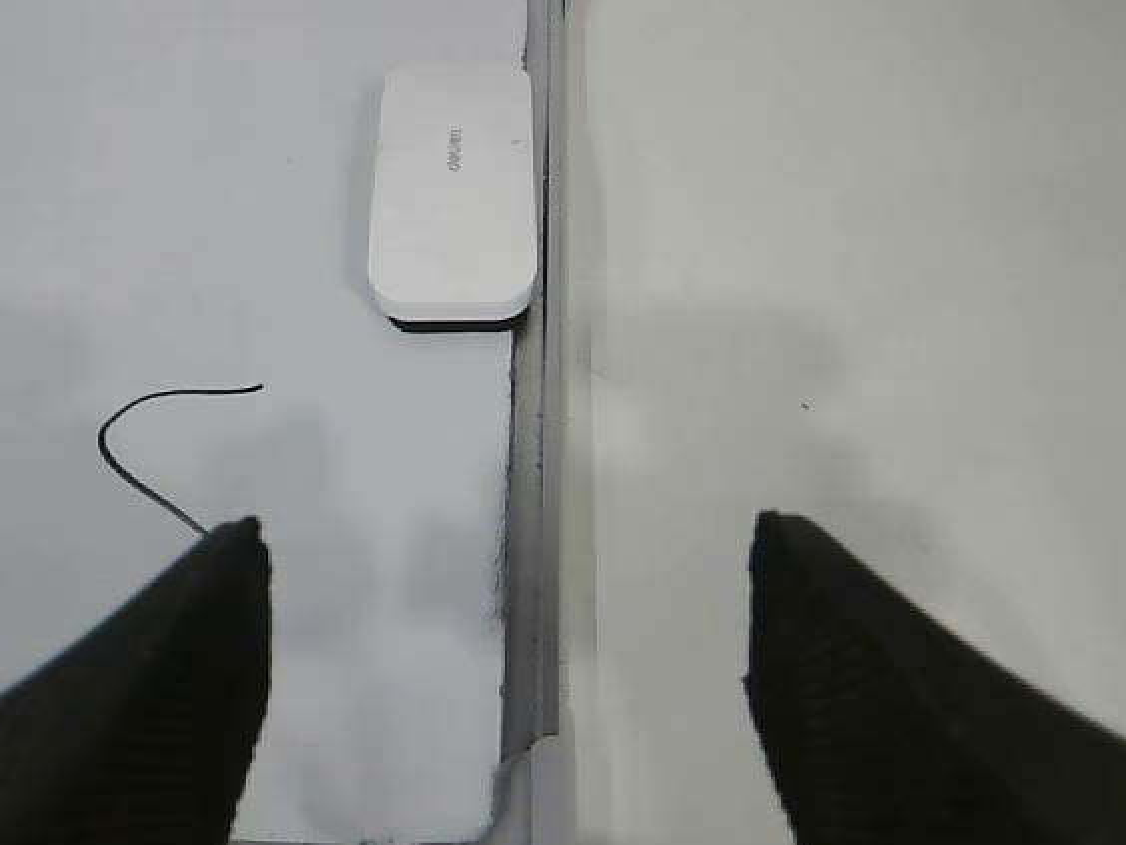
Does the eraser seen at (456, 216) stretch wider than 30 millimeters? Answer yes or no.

yes

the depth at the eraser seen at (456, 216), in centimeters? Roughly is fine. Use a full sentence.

The eraser seen at (456, 216) lies at roughly 36 centimeters from the camera.

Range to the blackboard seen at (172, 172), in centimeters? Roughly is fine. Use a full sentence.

The camera is separated from the blackboard seen at (172, 172) by 41 centimeters.

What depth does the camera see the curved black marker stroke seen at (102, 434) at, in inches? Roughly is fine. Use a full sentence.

The z-distance from the camera to the curved black marker stroke seen at (102, 434) is 13 inches.

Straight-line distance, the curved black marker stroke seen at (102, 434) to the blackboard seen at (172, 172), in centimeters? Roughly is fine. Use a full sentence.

From the curved black marker stroke seen at (102, 434) to the blackboard seen at (172, 172) it is 13 centimeters.

